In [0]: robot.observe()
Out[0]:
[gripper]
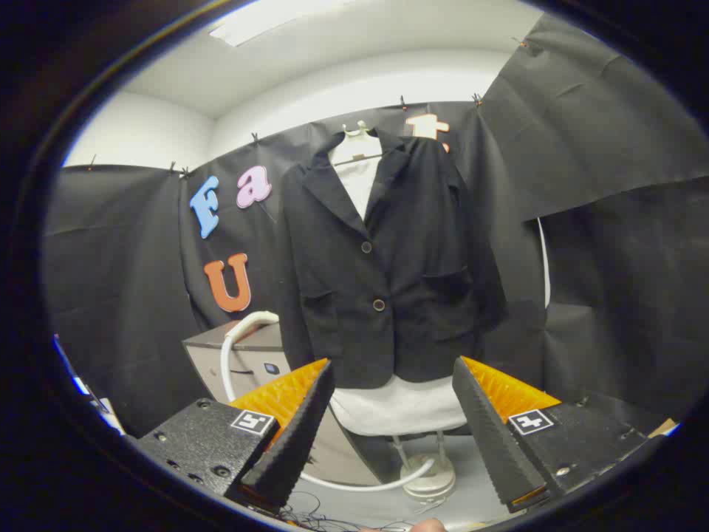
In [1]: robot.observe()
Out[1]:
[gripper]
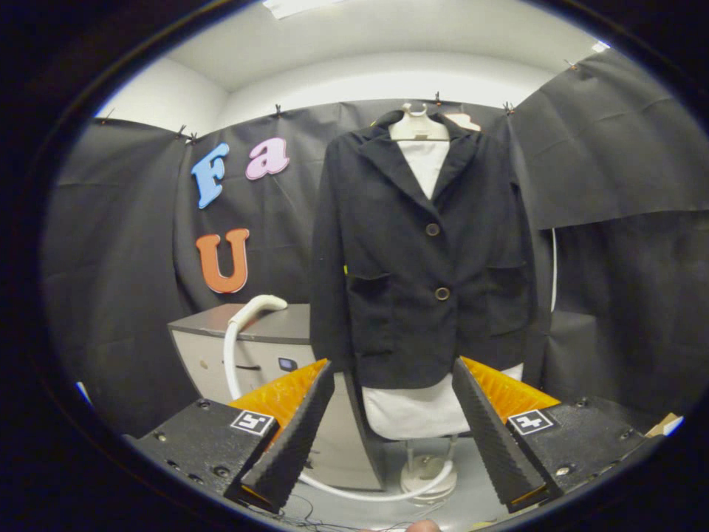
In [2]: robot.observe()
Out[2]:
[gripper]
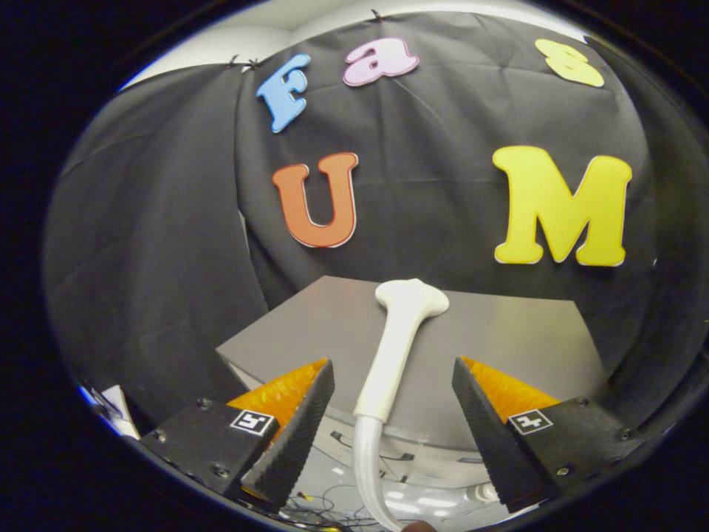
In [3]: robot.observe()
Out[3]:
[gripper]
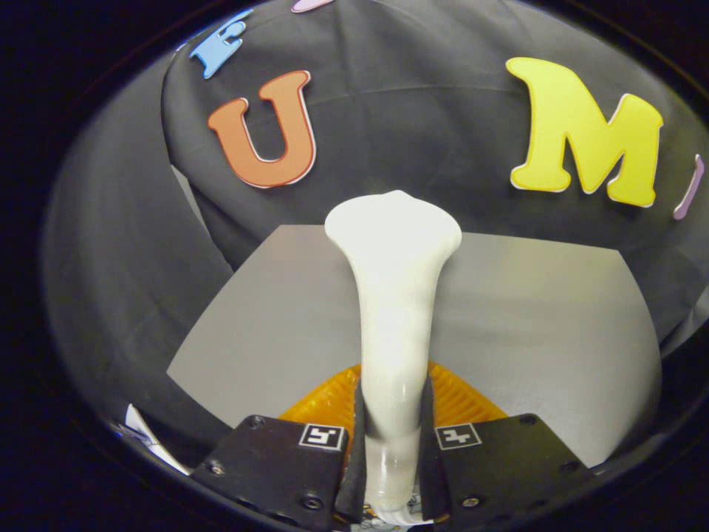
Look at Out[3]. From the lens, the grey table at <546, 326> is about 0.138 meters away.
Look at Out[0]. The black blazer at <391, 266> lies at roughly 0.435 meters from the camera.
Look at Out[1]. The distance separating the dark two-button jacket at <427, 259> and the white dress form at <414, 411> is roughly 0.330 meters.
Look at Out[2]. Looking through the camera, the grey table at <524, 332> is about 0.243 meters away.
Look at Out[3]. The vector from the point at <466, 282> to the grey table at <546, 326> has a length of 0.086 meters.
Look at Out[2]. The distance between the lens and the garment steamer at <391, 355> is 0.224 meters.
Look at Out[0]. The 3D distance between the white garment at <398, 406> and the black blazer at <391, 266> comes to 0.331 meters.
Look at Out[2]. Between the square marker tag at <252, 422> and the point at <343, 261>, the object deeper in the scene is the point at <343, 261>.
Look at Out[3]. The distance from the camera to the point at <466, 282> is 0.195 meters.
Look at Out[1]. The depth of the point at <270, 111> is 0.908 meters.
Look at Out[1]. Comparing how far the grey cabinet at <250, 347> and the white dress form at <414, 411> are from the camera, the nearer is the white dress form.
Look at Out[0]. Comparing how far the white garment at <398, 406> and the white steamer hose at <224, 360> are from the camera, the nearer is the white garment.
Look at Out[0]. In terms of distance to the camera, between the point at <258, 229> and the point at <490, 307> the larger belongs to the point at <258, 229>.
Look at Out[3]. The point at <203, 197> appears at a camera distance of 0.570 meters.
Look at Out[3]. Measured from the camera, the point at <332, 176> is 0.463 meters away.
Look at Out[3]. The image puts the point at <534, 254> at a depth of 0.201 meters.
